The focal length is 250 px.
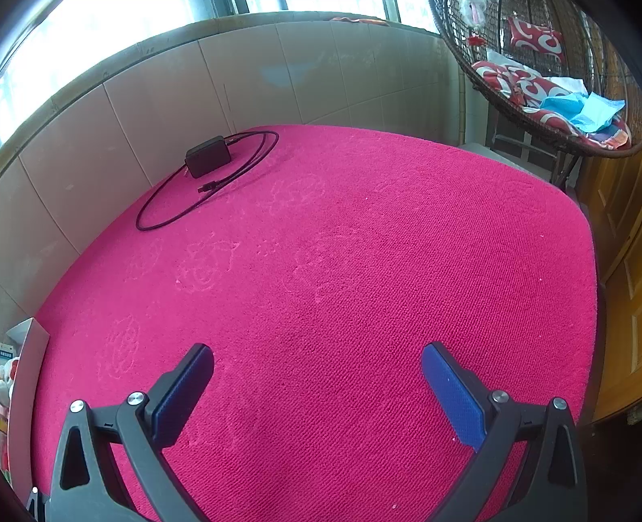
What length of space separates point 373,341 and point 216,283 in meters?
0.121

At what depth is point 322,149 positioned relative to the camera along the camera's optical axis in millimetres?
293

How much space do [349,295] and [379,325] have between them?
27mm

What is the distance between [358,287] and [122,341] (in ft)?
0.652

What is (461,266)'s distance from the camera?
140 mm

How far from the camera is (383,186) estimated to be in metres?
0.212

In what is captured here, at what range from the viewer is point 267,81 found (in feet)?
1.493

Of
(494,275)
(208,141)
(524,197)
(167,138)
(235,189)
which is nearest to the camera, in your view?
(494,275)

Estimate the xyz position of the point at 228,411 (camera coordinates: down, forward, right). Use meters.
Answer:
(0.081, 0.110, -0.050)

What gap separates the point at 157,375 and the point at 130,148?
408 mm

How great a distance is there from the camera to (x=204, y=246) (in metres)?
0.210

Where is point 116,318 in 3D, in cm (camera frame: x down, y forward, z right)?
(5.3, 17.2, -19.5)

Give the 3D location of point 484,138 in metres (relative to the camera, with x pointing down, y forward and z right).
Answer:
(-1.049, 1.575, 1.379)

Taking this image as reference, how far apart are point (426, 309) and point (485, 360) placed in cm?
4.5

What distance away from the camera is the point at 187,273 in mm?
190

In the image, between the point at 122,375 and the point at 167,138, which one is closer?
the point at 122,375

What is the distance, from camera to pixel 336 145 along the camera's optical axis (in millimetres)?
295

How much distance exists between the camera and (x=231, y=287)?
0.170m

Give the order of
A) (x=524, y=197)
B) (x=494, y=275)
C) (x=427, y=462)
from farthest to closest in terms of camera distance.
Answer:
(x=524, y=197), (x=494, y=275), (x=427, y=462)

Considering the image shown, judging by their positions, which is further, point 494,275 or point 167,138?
point 167,138

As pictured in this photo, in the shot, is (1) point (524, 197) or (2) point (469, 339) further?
(1) point (524, 197)

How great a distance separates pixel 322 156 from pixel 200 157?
18.5cm

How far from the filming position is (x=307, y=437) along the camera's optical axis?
0.312 feet
